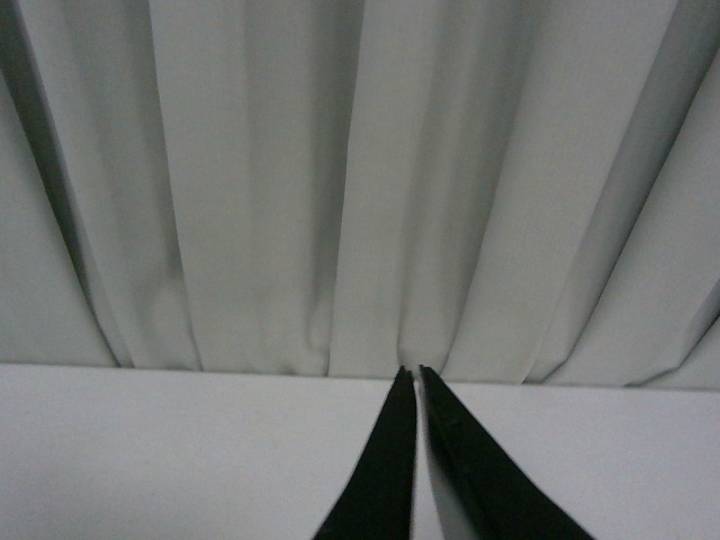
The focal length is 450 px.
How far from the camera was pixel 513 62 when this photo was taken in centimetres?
32.1

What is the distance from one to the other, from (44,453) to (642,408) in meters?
0.629

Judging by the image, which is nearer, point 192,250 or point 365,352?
point 192,250

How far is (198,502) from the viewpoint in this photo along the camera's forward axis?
1.271 ft

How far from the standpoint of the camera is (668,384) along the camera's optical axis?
1.720 ft

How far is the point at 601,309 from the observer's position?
0.440 m

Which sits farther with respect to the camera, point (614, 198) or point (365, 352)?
point (365, 352)

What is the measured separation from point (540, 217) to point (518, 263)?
0.047m

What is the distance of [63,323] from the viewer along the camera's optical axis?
0.463 m

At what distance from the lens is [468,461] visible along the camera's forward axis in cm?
6.9

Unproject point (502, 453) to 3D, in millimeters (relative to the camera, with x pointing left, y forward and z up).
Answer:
(-22, 70, -28)

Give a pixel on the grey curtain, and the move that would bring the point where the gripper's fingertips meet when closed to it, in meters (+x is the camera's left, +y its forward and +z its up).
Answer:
(336,181), offset (0.028, 0.278, 0.102)

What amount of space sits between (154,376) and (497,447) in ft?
1.674

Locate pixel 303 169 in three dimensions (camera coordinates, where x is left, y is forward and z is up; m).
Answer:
(0.046, 0.362, 0.086)

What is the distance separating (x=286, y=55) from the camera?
309mm

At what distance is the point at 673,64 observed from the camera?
315 millimetres

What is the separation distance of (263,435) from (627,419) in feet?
1.305
